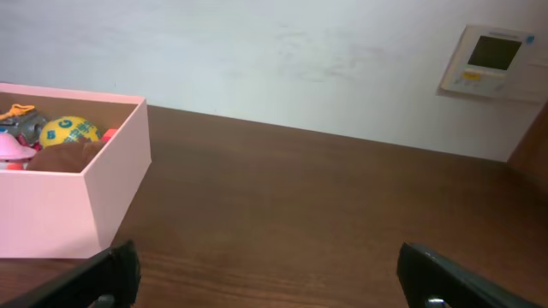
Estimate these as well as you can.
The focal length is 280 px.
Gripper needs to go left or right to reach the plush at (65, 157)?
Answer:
left
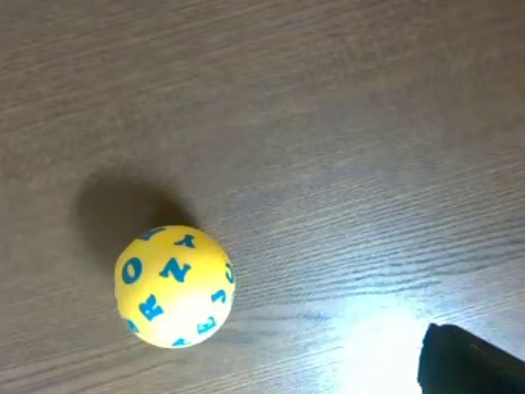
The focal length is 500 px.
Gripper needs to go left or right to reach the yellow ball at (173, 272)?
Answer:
left
